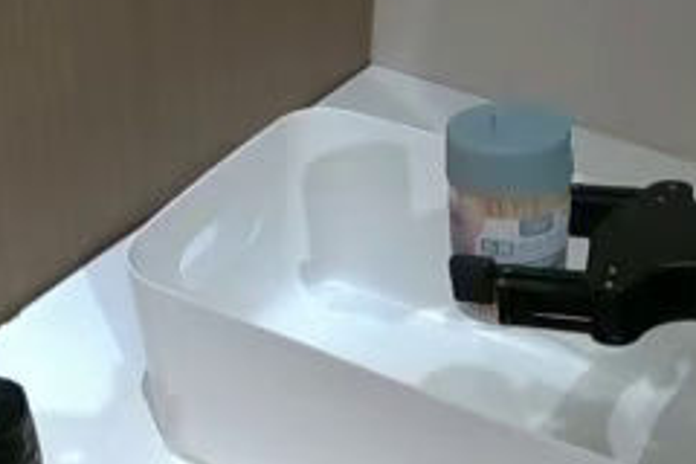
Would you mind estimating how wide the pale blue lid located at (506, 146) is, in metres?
I'd estimate 0.047 metres.
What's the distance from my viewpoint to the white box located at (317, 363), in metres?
Estimated at 0.494 metres.
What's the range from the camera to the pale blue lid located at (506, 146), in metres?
Approximately 0.441 metres.
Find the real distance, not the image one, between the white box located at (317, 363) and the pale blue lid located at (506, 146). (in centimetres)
Around 12.6 centimetres.
